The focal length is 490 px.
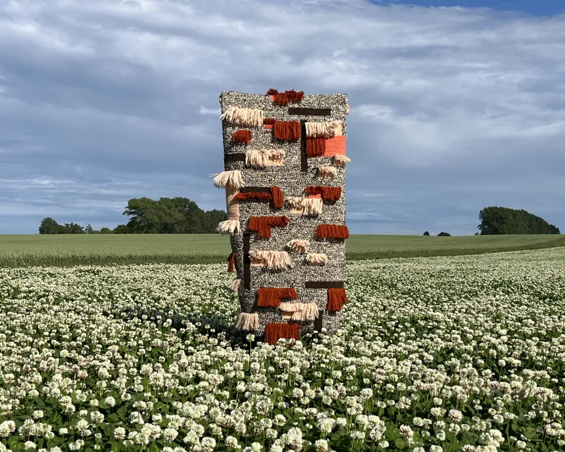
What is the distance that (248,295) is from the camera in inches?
371

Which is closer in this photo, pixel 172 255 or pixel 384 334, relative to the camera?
pixel 384 334

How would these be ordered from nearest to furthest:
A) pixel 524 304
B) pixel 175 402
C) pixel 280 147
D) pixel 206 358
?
pixel 175 402, pixel 206 358, pixel 280 147, pixel 524 304

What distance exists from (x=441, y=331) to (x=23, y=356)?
8.00 meters

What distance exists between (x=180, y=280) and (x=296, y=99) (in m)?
11.0

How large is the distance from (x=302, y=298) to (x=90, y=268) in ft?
60.8

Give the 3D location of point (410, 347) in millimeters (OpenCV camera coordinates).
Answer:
(2252, 2131, 8495)

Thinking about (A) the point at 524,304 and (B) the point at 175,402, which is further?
(A) the point at 524,304

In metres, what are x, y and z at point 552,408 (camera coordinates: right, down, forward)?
(3.38, 2.29, 6.03)

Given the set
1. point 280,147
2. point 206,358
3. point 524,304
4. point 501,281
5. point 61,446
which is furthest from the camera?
point 501,281

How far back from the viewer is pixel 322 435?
492 cm

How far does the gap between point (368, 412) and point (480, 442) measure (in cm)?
131

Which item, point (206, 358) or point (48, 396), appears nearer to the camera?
point (48, 396)

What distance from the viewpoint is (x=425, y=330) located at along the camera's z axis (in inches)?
412

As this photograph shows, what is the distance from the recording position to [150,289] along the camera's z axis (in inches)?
627

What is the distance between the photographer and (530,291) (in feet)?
53.0

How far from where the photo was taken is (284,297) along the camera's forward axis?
9303mm

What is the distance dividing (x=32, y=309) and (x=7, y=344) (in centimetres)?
407

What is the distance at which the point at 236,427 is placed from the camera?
487 centimetres

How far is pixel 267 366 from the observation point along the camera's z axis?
7.58 meters

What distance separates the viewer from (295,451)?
179 inches

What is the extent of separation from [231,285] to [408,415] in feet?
16.0

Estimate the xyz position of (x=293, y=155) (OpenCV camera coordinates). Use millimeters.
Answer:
(216, -1330, 9196)
